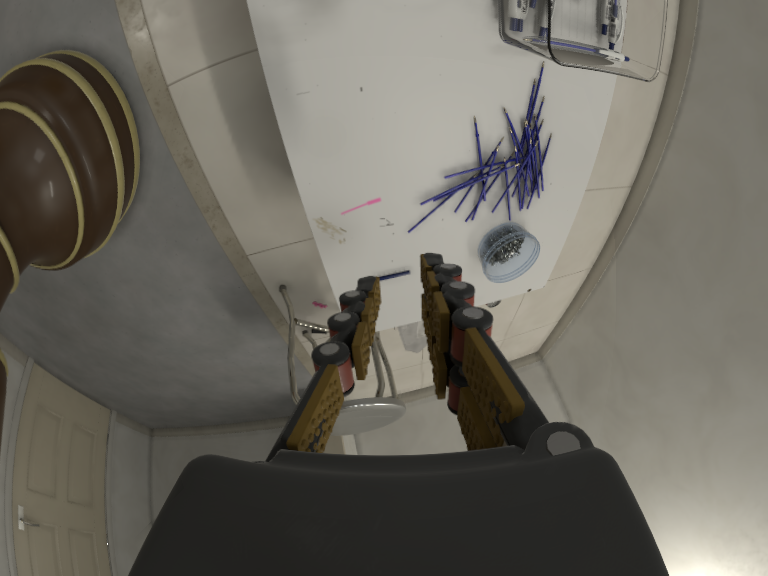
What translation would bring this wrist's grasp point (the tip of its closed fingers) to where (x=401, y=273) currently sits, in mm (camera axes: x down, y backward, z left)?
(-28, -235, -14)

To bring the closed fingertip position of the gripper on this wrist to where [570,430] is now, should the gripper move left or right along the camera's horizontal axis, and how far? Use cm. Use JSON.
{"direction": "right", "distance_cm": 3.0}

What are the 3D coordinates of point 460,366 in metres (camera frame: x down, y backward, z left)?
(0.029, -0.103, -0.028)

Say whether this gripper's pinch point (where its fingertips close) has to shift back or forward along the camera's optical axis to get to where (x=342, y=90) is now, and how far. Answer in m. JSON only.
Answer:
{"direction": "forward", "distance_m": 0.043}

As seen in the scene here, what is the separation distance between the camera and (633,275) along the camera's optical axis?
3.380 ft

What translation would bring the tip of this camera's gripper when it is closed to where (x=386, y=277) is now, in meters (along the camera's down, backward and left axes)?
(-0.022, -0.233, 0.006)

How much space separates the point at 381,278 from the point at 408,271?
0.126 feet

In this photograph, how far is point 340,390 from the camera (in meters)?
0.105

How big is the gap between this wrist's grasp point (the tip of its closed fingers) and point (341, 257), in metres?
0.209

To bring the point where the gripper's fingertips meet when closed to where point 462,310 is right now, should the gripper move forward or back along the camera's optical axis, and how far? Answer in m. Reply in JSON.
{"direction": "back", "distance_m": 0.064}

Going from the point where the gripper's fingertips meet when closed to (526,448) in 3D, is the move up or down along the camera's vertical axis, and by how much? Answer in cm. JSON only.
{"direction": "down", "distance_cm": 2.4}

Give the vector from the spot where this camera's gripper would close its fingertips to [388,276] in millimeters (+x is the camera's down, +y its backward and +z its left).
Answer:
(-23, -233, 3)

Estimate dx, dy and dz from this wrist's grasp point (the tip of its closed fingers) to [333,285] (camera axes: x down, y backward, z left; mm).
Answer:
(-11, -230, 78)

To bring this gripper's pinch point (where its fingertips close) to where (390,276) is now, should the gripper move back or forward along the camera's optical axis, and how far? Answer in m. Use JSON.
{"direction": "forward", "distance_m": 0.233}

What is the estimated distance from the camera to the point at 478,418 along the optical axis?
89mm

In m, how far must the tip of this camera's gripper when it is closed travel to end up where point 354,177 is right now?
0.169

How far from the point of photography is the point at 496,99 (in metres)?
0.239

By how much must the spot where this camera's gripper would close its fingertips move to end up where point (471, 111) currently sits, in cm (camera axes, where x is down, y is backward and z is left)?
(-18.2, -7.9, -7.7)
